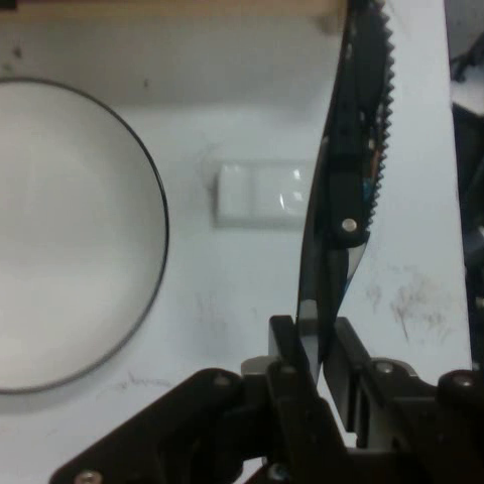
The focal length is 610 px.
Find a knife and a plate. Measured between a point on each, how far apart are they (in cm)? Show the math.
Knife: pixel (349, 171), depth ≈ 14.7 cm
Plate: pixel (12, 232), depth ≈ 36.7 cm
Offset in the image plane ≈ 15.2 cm
Depth offset = 36.7 - 14.7 = 22.0 cm
Distance = √(offset in the image plane² + depth offset²) = √(15.2² + 22.0²) = 26.7 cm
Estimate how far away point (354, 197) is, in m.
0.15
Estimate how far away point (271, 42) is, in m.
0.38
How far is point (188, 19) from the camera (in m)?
0.38
